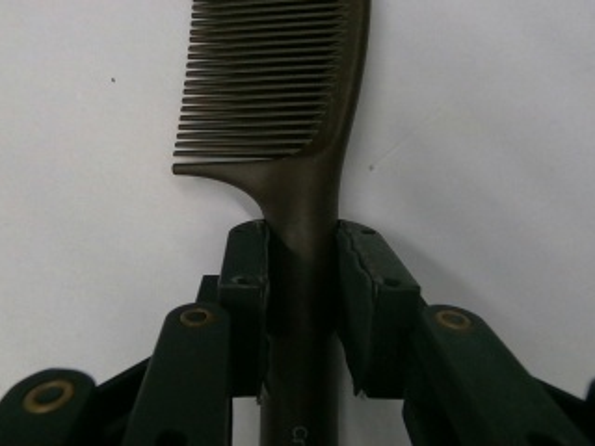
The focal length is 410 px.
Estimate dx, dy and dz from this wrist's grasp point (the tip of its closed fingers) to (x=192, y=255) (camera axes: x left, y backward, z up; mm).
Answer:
(28, -2, -3)

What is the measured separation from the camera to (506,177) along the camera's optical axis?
0.120 meters

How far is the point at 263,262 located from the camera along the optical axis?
0.076m

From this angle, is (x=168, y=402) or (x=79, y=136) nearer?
(x=168, y=402)

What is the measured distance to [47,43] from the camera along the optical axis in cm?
12.0

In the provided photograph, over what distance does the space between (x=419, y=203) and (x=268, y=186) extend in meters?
0.050

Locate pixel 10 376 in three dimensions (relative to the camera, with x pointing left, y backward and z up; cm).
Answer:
(8.3, -10.9, -4.5)

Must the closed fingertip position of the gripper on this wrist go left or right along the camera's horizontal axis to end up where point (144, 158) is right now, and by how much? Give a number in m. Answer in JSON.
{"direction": "left", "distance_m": 0.044}

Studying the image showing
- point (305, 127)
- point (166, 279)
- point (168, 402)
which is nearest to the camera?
point (168, 402)

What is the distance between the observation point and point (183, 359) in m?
0.055

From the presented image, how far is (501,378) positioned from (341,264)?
0.038m

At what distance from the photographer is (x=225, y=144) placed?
0.308 ft

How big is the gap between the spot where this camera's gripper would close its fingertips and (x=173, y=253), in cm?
3.4

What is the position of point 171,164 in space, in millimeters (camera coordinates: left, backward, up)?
(37, -117, 17)

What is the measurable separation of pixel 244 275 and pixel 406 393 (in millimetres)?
35

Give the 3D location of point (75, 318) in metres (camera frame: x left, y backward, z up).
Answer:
(0.064, -0.111, -0.028)

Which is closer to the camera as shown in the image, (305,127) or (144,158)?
(305,127)

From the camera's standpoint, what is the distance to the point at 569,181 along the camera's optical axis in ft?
0.393

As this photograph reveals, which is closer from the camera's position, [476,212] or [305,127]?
[305,127]

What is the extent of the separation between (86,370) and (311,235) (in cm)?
7.8

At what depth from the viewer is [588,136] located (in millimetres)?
121

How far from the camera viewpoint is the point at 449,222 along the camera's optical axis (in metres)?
0.118

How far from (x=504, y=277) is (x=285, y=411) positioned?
72 millimetres

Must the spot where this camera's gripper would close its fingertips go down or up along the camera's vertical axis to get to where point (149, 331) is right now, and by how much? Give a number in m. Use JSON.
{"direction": "down", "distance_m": 0.025}

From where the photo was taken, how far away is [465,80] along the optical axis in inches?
4.81

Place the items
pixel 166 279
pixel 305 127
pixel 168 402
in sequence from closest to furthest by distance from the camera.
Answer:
pixel 168 402
pixel 305 127
pixel 166 279
